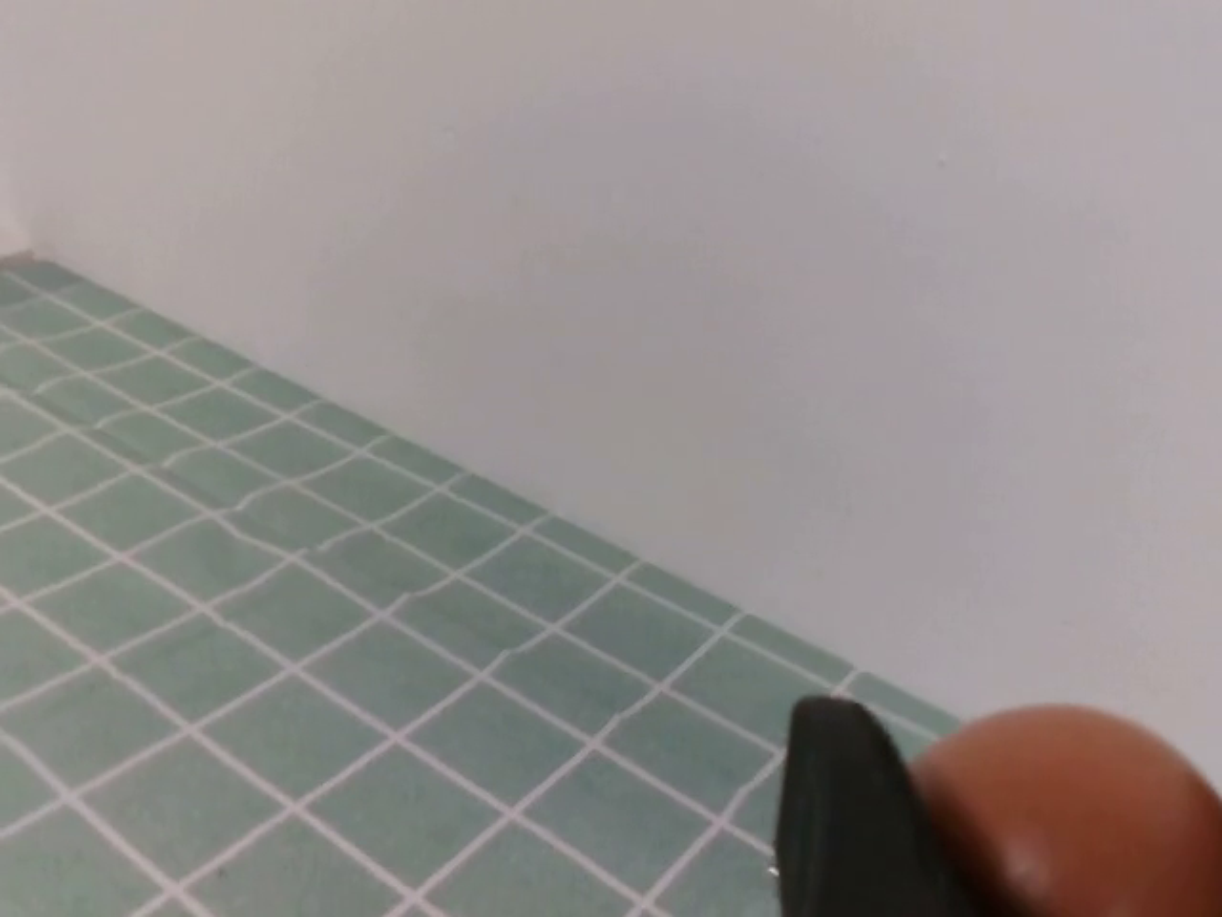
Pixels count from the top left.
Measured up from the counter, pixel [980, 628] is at 4 cm.
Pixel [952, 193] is 17 cm above the counter.
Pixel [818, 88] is 19 cm above the counter.
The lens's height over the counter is 25 cm.
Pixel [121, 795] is 0 cm above the counter.
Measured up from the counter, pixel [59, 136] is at 7 cm.
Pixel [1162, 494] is 10 cm above the counter.
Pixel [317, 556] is 0 cm above the counter.
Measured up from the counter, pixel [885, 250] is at 15 cm.
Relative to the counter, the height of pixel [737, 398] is 8 cm.
